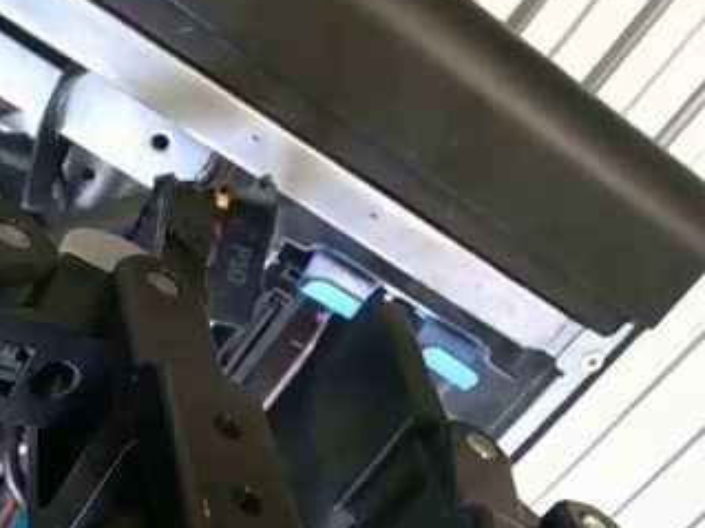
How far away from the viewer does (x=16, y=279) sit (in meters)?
0.102

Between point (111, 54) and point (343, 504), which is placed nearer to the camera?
point (343, 504)

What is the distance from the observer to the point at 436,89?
17.0cm

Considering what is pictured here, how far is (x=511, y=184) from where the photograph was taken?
179 millimetres

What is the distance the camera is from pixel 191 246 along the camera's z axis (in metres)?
0.134

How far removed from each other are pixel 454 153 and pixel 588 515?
3.11 inches

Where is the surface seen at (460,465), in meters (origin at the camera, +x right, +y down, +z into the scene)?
(0.014, 0.027, 0.118)

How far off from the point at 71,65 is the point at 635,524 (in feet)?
1.173

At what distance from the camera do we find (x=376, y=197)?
177mm

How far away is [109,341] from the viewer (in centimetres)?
10.5

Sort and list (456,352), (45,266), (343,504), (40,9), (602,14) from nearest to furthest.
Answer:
(45,266) → (343,504) → (40,9) → (456,352) → (602,14)

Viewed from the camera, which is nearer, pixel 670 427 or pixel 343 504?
pixel 343 504

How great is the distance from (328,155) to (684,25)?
228 mm

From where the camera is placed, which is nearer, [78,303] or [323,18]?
[78,303]

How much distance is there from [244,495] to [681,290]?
0.139 m

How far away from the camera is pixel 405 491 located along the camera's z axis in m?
0.121

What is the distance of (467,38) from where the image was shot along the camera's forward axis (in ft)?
0.560

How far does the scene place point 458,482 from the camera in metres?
0.114

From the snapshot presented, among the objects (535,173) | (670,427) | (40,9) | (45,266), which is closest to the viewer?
(45,266)

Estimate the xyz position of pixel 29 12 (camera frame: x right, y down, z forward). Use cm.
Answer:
(-5.7, -4.5, 15.2)

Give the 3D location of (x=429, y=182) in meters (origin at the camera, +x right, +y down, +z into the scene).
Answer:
(0.015, -0.016, 0.175)

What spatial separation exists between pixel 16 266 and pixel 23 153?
0.720ft

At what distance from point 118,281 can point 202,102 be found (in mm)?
60
